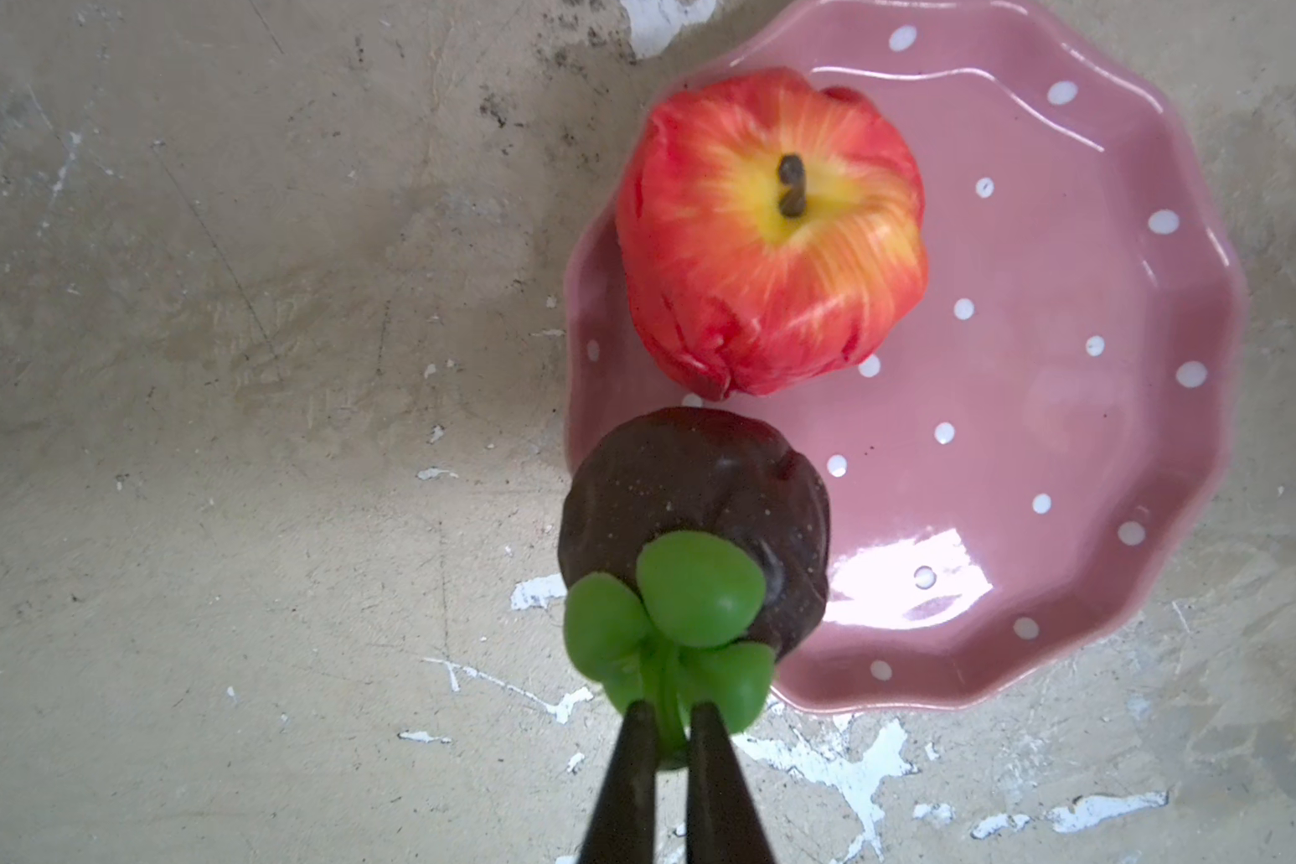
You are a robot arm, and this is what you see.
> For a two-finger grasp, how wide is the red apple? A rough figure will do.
6 centimetres
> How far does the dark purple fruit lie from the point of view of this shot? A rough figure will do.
11 centimetres
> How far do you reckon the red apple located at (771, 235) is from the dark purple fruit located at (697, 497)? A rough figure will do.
5 centimetres
